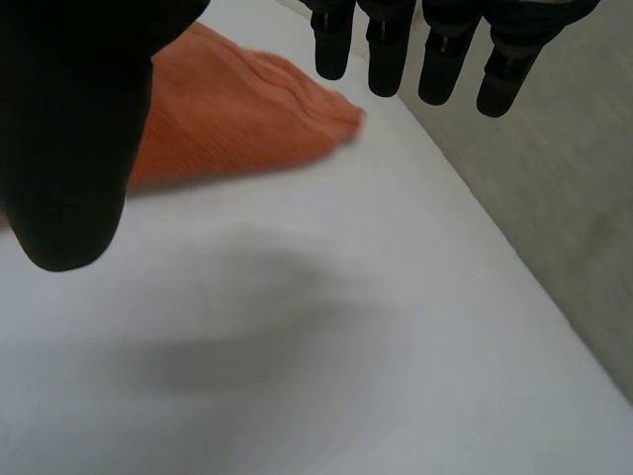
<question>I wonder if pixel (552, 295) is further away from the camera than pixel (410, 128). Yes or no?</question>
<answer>no</answer>
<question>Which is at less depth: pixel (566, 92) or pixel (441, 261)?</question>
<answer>pixel (441, 261)</answer>
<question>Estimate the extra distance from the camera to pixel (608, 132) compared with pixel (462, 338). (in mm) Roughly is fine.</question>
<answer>208 mm</answer>
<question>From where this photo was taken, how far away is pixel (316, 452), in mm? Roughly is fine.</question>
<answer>186 mm</answer>
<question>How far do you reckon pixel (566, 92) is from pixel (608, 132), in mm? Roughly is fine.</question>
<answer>93 mm</answer>
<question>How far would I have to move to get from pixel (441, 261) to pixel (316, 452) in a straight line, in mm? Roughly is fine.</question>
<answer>274 mm</answer>
